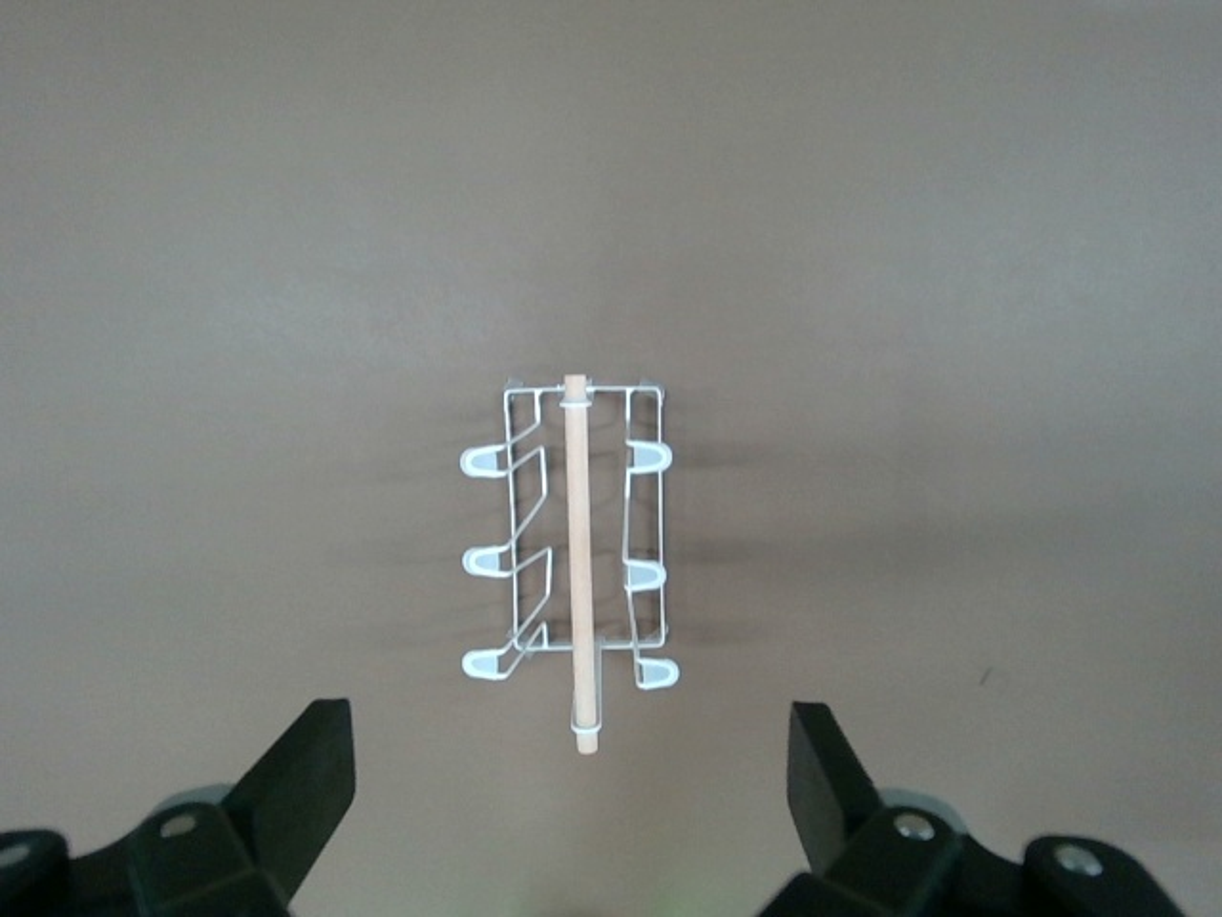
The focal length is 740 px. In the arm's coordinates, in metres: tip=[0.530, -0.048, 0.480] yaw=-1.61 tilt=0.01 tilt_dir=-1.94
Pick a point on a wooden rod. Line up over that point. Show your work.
Wooden rod: pixel (575, 402)
Where the gripper would land: (601, 488)
Error right in the picture ≈ -0.012 m
Error up in the picture ≈ 0.076 m
Picture right, in the arm's axes = (cos(yaw), sin(yaw)) = (cos(-1.61), sin(-1.61)) = (-0.039, -0.999)
Picture up, in the arm's axes = (-sin(yaw), cos(yaw)) = (0.999, -0.039)
Move = error right × picture right + error up × picture up = -0.012 × (-0.039, -0.999) + 0.076 × (0.999, -0.039) = (0.076, 0.009) m
New position = tip + move = (0.530, -0.048) + (0.076, 0.009) = (0.606, -0.039) m
Distance to move = √(0.076² + 0.009²) = 0.077 m
Lined up already (within 0.02 m)? 0.077 ≥ 0.02, so no
